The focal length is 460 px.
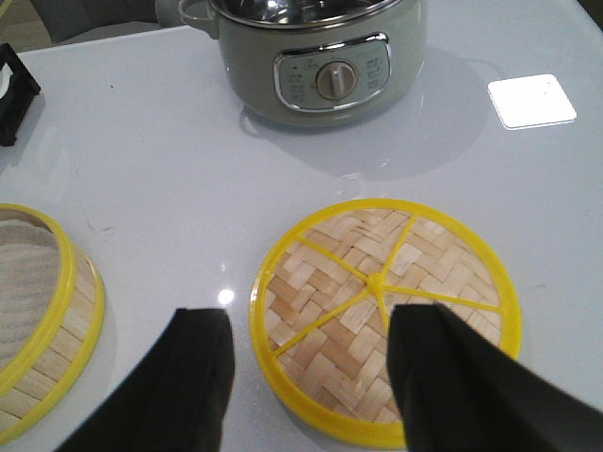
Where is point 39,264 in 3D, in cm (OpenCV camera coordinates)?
(-25.2, 4.8, 45.5)

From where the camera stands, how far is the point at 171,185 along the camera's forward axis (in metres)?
0.542

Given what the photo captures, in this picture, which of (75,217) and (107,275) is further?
(75,217)

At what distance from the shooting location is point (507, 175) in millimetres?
483

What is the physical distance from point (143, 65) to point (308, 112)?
33.6 centimetres

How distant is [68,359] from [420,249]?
12.32 inches

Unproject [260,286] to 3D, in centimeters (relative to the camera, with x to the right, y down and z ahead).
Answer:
(-3.4, 6.5, 41.9)

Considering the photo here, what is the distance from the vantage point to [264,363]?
0.378 metres

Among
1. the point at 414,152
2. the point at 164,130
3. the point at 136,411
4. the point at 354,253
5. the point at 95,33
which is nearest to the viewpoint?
the point at 136,411

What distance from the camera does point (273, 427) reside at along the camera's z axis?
0.363 m

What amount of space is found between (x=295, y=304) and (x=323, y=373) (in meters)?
0.062

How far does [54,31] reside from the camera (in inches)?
52.39

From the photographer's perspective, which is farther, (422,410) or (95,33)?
(95,33)

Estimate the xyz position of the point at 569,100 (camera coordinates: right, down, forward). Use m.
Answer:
(0.311, -0.132, 0.537)

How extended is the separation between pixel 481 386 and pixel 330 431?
0.296m

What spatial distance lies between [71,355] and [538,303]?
0.397m

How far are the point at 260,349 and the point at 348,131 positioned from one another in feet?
0.943

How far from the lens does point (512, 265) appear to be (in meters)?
0.420

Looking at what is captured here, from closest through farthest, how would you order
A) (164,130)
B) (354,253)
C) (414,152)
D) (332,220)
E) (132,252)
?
(354,253)
(332,220)
(132,252)
(414,152)
(164,130)

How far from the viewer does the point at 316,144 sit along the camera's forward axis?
55.1 centimetres

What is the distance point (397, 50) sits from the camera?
490mm

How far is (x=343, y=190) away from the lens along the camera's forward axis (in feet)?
1.645

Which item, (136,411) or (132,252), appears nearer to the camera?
(136,411)
